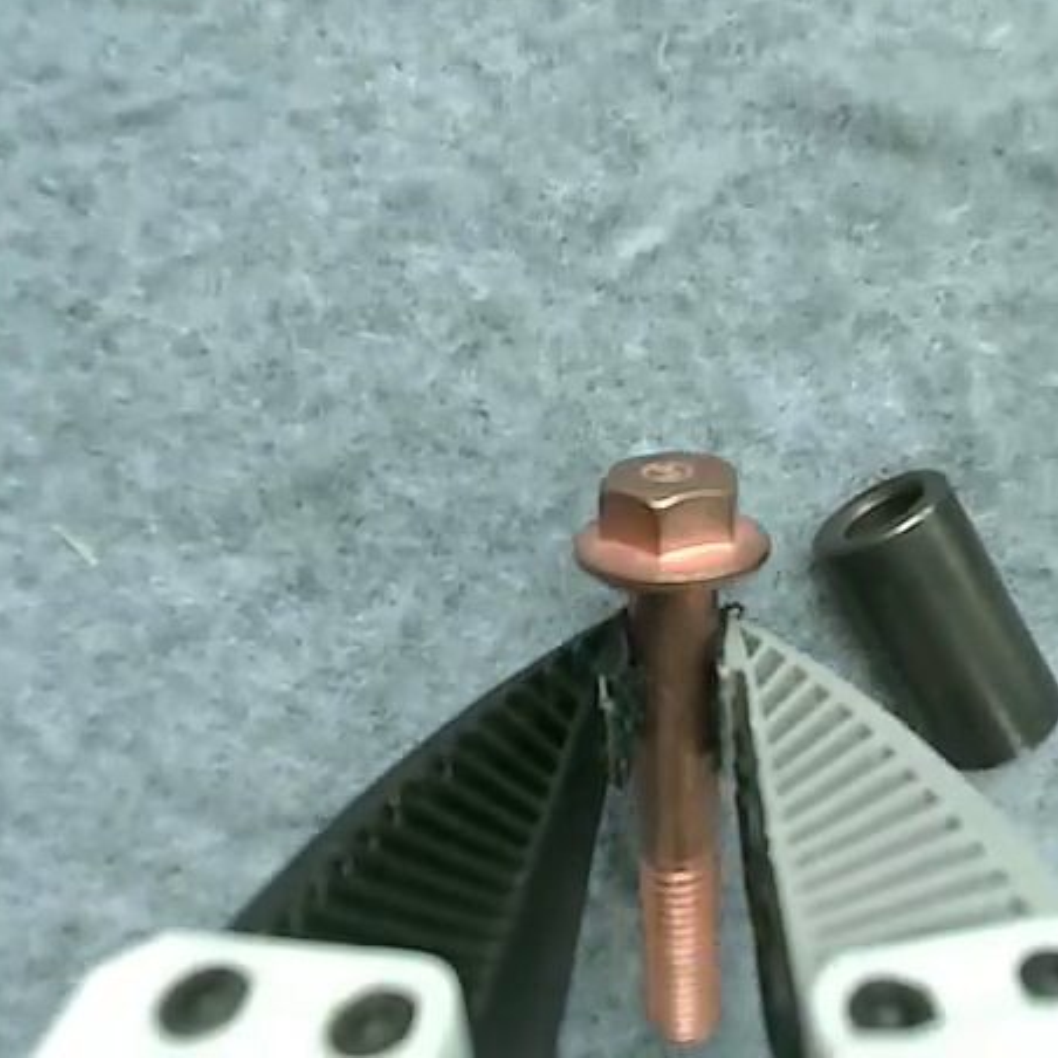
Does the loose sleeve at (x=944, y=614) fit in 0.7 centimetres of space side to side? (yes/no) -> No.
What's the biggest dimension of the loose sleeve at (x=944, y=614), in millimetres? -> Approximately 37 millimetres.
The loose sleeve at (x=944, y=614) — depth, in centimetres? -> Approximately 12.4 centimetres.
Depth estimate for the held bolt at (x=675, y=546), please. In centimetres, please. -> Approximately 11.2 centimetres.
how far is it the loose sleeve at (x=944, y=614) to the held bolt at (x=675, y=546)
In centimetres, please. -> Approximately 3.5 centimetres.
